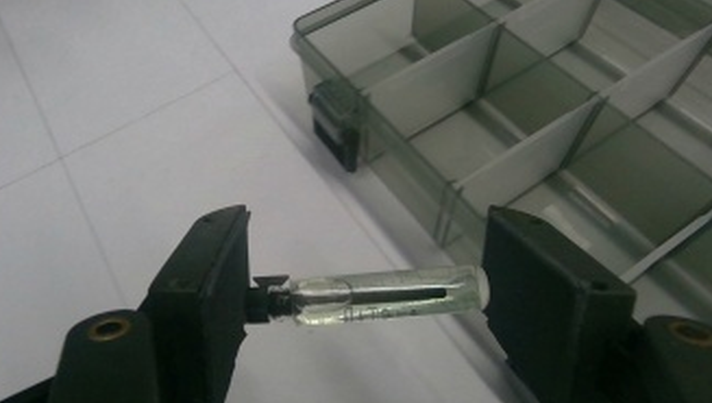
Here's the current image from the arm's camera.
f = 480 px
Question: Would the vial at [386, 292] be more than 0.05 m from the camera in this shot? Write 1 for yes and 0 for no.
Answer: 1

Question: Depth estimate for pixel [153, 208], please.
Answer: 0.193 m

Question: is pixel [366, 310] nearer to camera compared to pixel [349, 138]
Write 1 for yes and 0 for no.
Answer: 1

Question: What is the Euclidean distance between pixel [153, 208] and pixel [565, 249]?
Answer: 0.165 m

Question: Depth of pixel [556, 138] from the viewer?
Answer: 0.166 m

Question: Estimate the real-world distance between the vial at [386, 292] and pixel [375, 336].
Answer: 0.084 m

